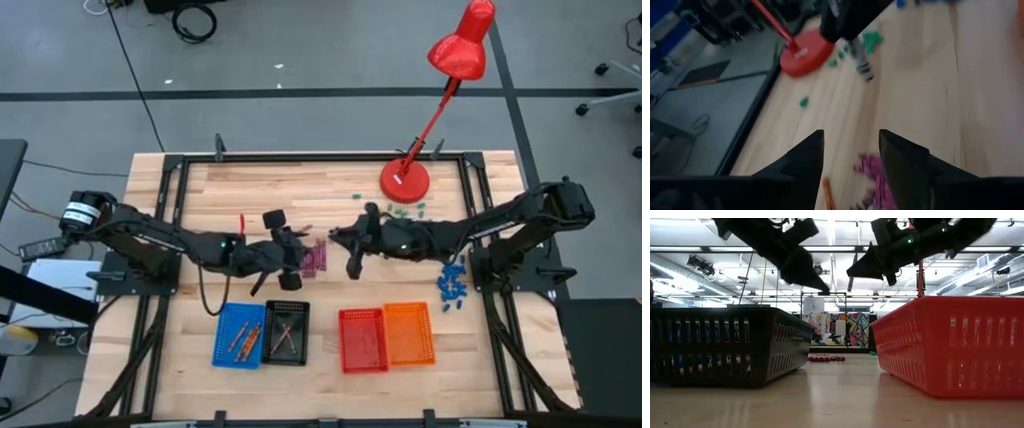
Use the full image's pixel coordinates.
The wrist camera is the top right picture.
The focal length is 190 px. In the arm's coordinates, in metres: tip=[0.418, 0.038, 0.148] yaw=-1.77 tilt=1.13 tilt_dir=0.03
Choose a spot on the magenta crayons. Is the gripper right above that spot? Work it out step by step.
Magenta crayons: at (871, 166)
Where the gripper would land: (906, 203)
Gap right in the picture ≈ -0.031 m
Gap up in the picture ≈ 0.045 m
Picture right, in the arm's axes = (cos(yaw), sin(yaw)) = (cos(-1.77), sin(-1.77)) = (-0.198, -0.980)
Picture up, in the arm's axes = (-sin(yaw), cos(yaw)) = (0.980, -0.198)
Move = gap right · picture right + gap up · picture up = -0.031 · (-0.198, -0.980) + 0.045 · (0.980, -0.198) = (0.050, 0.021) m
Target = tip + move = (0.418, 0.038) + (0.050, 0.021) = (0.468, 0.059) m
Length of the move = √(0.050² + 0.021²) = 0.054 m
Lined up (within 0.02 m)? 0.054 ≥ 0.02, so no
